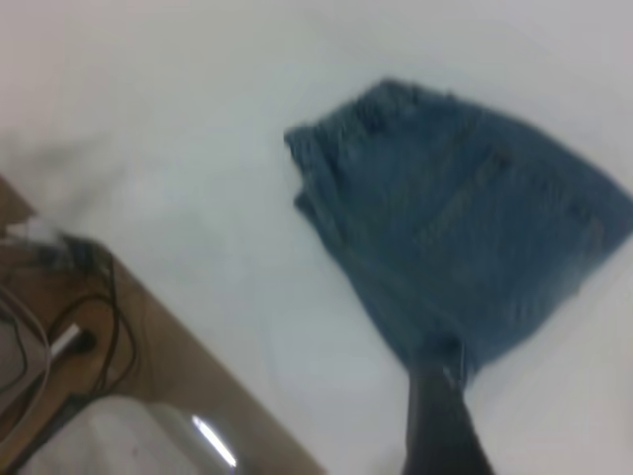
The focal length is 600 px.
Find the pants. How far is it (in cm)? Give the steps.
Pixel: (465, 219)
Opposite edges: (373, 86), (545, 318)
Apparent size = sqrt((545 - 373)**2 + (318 - 86)**2) = 289 px
Actual size ~ 27.2 cm
Depth = focal length * actual size / apparent size = 600 * 27.2 / 289 = 56.5 cm
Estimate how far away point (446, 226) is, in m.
0.534
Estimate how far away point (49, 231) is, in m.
0.605
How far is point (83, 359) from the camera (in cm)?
56.9
